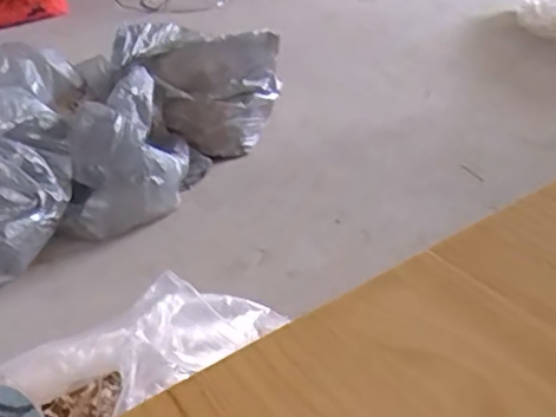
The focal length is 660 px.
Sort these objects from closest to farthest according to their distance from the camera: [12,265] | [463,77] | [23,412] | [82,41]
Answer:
[23,412], [12,265], [463,77], [82,41]

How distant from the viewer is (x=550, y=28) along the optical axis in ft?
6.851

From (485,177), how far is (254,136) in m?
0.517

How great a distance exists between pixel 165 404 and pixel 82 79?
1.371m

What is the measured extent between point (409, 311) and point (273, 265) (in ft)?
2.724

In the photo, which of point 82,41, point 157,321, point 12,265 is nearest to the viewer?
point 157,321

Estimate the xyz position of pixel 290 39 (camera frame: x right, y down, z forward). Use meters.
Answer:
(0.041, -0.550, 2.162)

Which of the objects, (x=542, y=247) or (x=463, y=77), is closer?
(x=542, y=247)

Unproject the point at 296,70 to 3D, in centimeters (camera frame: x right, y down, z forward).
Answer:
(5.6, -42.3, 203.0)

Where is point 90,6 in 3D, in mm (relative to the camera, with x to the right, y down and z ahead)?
(-681, -732, 2366)

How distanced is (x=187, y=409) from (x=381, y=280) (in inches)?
5.96

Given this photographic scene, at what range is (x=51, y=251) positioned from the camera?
1248 mm

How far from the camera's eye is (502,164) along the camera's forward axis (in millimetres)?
1433

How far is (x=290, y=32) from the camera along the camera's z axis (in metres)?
2.205

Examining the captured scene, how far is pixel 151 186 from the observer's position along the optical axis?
127.4 centimetres

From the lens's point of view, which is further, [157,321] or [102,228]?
[102,228]

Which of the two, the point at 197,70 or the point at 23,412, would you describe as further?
the point at 197,70

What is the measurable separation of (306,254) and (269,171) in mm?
332

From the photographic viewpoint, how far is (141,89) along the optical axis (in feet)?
4.561

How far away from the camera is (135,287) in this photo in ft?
3.763

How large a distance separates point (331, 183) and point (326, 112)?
0.426 metres

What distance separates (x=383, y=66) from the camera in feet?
6.432

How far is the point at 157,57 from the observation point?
163.1 centimetres
